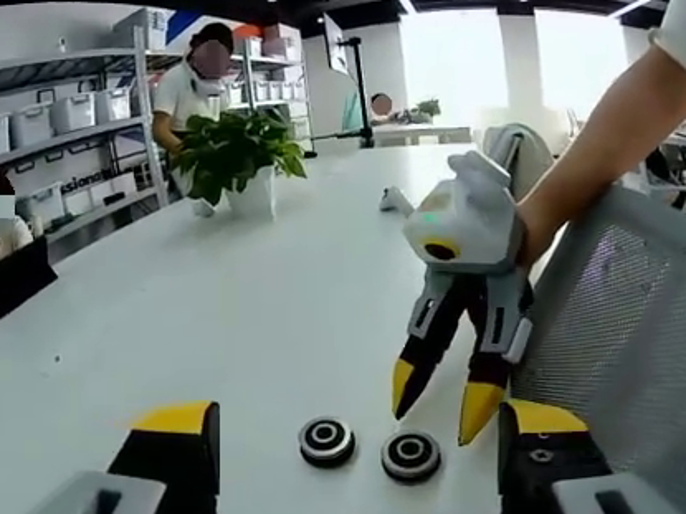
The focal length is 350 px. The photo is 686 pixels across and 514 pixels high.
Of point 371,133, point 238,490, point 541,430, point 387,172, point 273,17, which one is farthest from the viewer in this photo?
point 273,17

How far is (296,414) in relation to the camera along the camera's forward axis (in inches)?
11.53

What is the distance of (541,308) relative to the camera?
315 millimetres

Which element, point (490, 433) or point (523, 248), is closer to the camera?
point (490, 433)

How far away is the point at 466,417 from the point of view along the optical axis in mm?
210

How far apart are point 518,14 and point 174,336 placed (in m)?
6.317

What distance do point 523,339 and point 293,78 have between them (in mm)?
5243

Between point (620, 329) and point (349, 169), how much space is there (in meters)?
1.288

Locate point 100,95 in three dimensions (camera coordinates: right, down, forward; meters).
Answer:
(-1.676, -1.065, 1.754)

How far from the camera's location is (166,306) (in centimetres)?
51.2

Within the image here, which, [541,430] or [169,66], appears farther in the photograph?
[169,66]

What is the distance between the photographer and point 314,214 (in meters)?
0.860

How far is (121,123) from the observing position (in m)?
1.939

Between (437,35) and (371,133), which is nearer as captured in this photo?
(371,133)

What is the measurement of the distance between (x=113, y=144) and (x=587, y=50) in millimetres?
6648

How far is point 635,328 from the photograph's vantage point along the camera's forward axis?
18.2 cm

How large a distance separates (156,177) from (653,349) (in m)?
2.803

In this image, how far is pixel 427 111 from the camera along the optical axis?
14.182ft

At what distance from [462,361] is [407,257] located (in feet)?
0.862

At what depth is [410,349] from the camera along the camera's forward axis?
271 millimetres

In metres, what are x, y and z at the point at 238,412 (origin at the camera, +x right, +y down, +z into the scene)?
(-0.101, 0.147, 0.299)

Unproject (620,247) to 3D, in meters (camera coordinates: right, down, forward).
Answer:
(0.228, -0.007, 0.221)

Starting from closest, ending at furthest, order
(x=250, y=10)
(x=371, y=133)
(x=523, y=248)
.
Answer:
(x=523, y=248) → (x=371, y=133) → (x=250, y=10)
